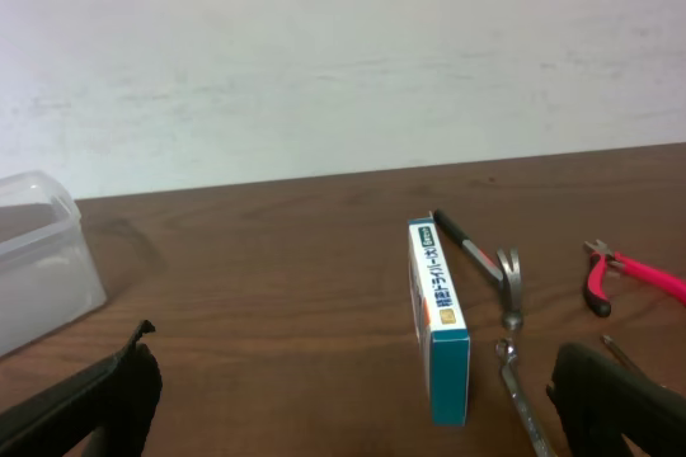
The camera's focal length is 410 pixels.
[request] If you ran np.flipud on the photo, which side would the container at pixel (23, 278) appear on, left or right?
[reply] Left.
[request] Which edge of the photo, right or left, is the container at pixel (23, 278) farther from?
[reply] Right.
